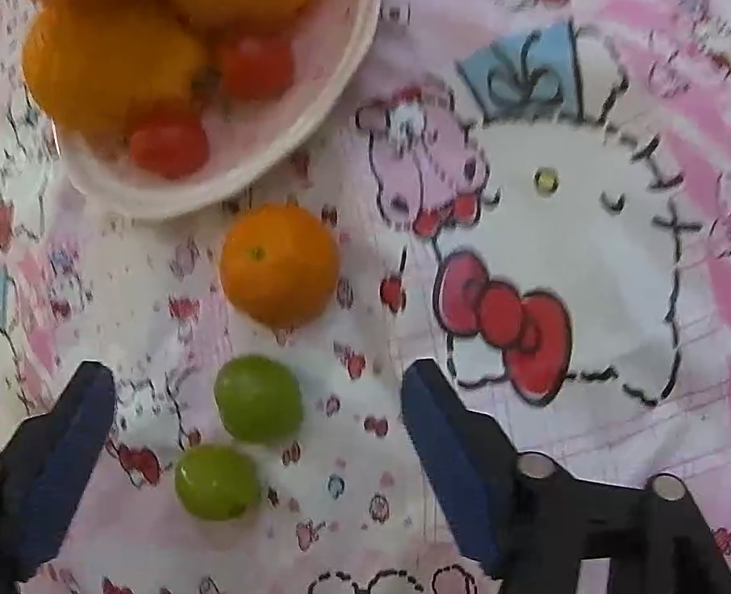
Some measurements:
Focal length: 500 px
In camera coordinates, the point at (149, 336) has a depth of 8.5in.
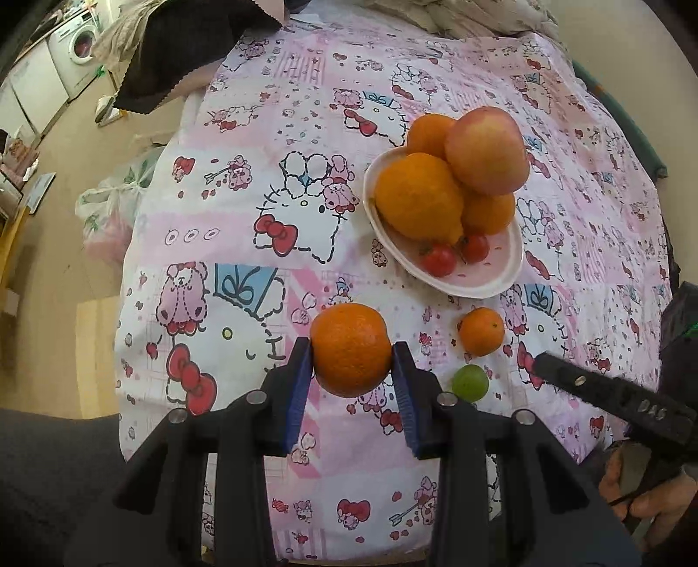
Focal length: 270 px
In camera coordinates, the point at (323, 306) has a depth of 8.4in.
